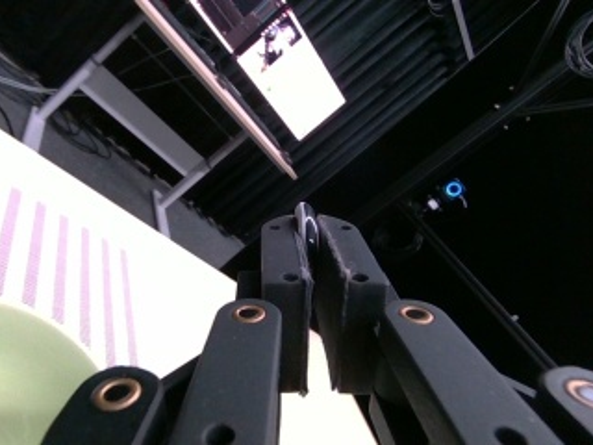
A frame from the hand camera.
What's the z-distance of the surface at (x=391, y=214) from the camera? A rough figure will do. 6 ft
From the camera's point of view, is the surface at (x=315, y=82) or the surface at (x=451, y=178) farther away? the surface at (x=315, y=82)
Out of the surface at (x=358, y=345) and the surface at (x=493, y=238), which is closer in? the surface at (x=358, y=345)
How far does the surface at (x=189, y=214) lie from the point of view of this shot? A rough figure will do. 8 ft
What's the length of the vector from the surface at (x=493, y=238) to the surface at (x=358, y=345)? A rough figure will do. 5 ft
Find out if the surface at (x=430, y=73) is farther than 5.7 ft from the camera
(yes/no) yes
